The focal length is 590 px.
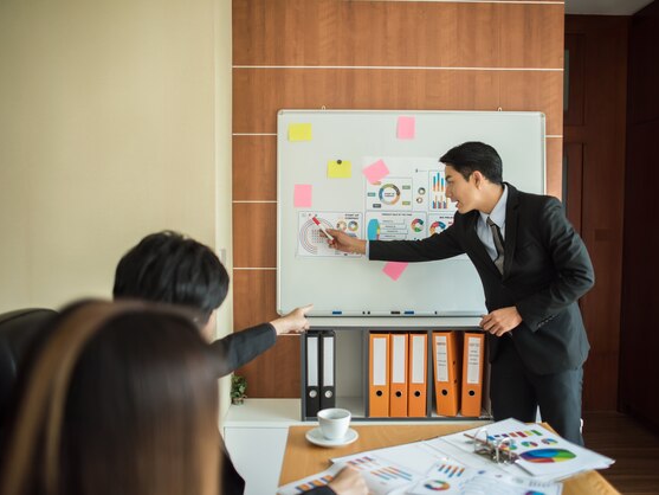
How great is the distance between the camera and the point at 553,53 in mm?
2903

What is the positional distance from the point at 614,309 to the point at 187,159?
124 inches

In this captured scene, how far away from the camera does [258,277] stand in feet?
9.67

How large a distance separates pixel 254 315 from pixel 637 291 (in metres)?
2.64

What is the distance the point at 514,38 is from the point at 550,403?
176 cm

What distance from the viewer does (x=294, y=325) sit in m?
1.91

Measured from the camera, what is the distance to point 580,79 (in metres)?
4.01

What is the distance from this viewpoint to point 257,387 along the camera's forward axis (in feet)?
9.78

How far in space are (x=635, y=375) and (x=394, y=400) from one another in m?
2.23

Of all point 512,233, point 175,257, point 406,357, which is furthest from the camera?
point 406,357

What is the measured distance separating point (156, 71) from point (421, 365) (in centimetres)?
172

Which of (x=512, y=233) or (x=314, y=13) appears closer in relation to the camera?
(x=512, y=233)

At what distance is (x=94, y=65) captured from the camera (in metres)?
2.56

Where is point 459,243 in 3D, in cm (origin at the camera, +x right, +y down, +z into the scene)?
(57, -2, 257)

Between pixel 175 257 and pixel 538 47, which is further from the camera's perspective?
pixel 538 47

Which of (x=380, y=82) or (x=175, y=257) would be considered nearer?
(x=175, y=257)

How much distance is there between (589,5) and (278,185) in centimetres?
250

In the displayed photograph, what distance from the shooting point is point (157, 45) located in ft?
8.32

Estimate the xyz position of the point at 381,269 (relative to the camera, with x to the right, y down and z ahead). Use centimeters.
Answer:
(25, 11, 288)

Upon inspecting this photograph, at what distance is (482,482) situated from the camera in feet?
3.93

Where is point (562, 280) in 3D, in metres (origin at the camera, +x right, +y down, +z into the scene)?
(0.85, 0.12, 2.13)

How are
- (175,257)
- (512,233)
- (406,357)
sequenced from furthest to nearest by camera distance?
(406,357), (512,233), (175,257)

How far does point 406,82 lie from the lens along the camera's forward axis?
291cm
